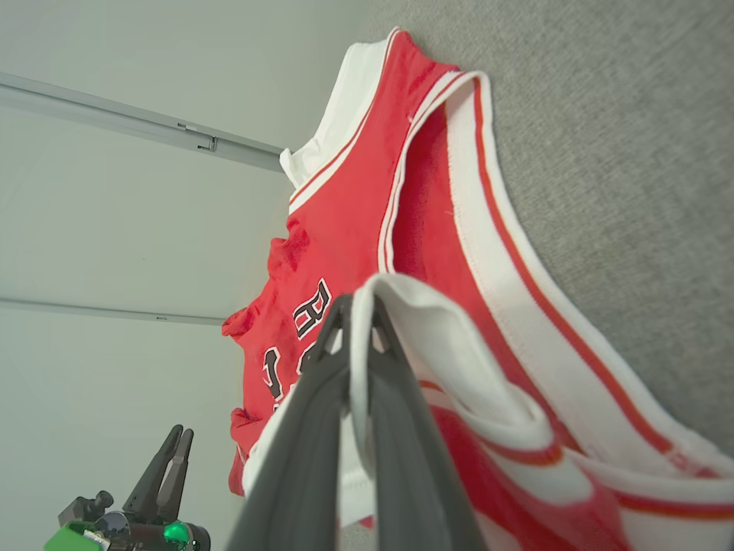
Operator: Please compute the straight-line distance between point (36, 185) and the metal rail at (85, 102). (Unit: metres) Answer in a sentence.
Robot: It's about 0.260 meters.
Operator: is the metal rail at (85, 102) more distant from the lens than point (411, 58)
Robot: yes
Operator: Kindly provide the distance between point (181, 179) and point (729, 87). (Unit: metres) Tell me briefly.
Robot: Around 0.870 meters.
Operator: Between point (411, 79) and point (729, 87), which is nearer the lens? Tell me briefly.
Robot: Looks like point (729, 87).
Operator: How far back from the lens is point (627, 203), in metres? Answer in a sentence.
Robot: It's roughly 0.096 meters from the lens.
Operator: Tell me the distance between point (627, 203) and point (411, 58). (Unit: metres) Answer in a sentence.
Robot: It comes to 0.122 meters.
